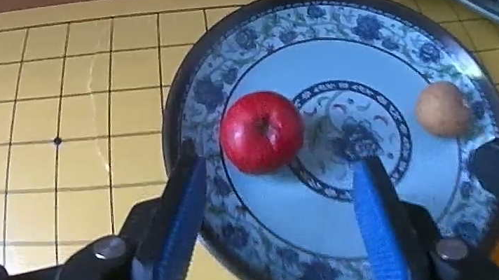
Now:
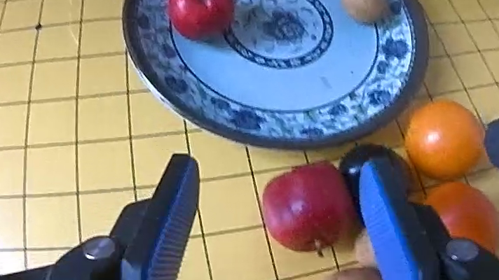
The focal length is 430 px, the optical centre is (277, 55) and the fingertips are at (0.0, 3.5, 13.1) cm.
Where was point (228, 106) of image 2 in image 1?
[297, 258]
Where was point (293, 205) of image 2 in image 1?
out of view
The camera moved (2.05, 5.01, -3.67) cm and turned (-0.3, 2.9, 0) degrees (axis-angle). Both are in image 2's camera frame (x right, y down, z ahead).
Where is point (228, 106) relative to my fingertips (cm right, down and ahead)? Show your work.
In image 1: (297, 258)
Lens distortion: too large to triangulate
Depth ≈ 17.7 cm
Right of the camera = (x − centre x) × depth / focal length = (228 − 277) × 17.7 / 430 = -2.0 cm
Down from the camera = (y − centre y) × depth / focal length = (106 − 55) × 17.7 / 430 = 2.1 cm
Offset = (right, down, depth) − fingertips = (-2.0, 2.1, 17.7) − (0.0, 3.5, 13.1) = (-2.0, -1.4, 4.6) cm
Is that point where the fingertips would close? no
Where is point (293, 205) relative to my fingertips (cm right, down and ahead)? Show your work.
In image 1: out of view, so can't triangulate
Depth ≈ 13.5 cm
Right of the camera ≈ 0.5 cm
Down from the camera ≈ 4.9 cm
Offset = (right, down, depth) − fingertips = (0.5, 4.9, 13.5) − (0.0, 3.5, 13.1) = (0.5, 1.4, 0.4) cm
Is that point where the fingertips would close? maybe
